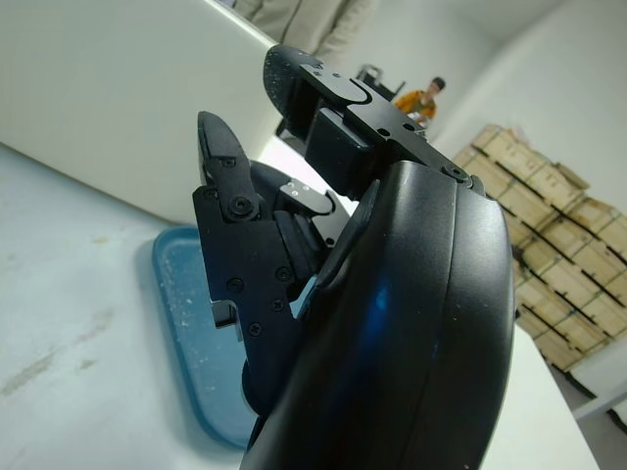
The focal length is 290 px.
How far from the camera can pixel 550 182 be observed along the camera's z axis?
2828 millimetres

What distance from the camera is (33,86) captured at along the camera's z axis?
20.6 cm

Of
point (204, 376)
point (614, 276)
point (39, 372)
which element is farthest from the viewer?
point (614, 276)

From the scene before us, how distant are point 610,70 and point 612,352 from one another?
268.7 cm

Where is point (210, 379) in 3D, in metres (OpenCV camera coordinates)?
(-0.061, 0.099, 0.194)

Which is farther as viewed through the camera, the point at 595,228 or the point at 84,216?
the point at 595,228

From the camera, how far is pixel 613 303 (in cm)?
262.5

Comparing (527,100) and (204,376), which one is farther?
(527,100)

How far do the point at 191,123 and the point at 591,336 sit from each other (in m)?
3.967

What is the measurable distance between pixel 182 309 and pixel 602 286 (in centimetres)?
379.6

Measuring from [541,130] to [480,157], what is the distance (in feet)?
1.978

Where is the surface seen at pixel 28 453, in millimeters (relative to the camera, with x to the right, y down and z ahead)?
(-122, 100, 124)

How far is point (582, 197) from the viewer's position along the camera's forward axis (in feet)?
9.042

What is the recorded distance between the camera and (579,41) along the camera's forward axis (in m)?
2.730

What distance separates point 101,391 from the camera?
15.8cm

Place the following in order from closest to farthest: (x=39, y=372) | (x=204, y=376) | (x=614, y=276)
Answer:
(x=39, y=372), (x=204, y=376), (x=614, y=276)

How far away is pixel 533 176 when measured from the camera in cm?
289.9

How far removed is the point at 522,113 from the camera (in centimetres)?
303.9

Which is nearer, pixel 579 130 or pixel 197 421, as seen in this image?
pixel 197 421

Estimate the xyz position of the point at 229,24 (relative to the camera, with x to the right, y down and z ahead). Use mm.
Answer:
(-50, -138, 198)

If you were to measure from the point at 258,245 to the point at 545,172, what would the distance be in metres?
3.678

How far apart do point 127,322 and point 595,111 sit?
13.434 feet

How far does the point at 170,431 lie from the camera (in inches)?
6.46
